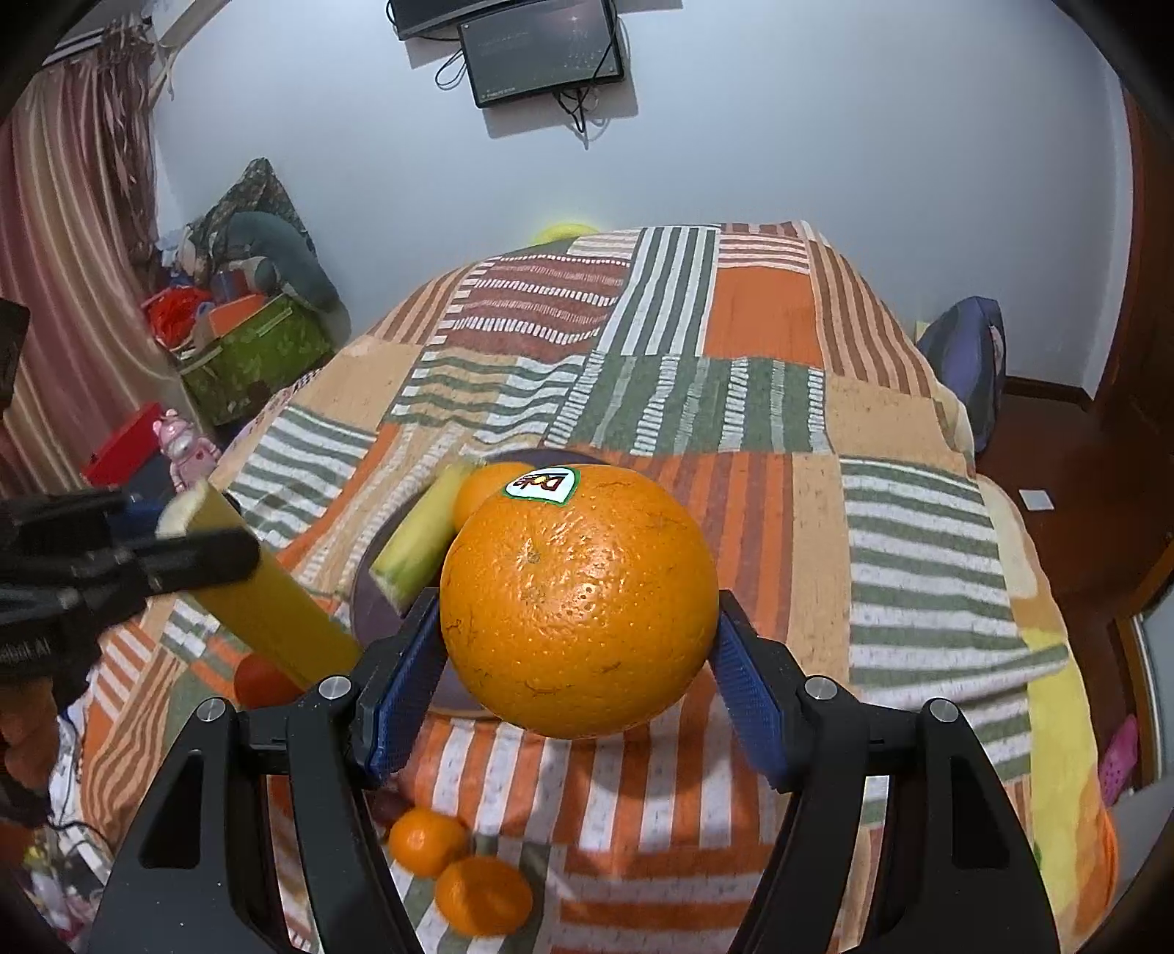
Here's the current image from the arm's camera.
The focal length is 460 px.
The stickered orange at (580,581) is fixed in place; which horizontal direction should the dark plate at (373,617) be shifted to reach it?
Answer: right
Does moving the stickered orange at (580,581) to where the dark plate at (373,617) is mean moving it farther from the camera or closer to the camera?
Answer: farther
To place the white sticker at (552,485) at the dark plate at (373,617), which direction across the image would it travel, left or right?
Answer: left
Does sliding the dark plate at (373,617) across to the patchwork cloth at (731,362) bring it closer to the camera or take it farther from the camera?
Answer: farther
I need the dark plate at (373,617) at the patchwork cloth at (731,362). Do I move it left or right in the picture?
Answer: right
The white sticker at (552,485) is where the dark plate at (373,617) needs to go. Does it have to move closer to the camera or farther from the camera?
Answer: closer
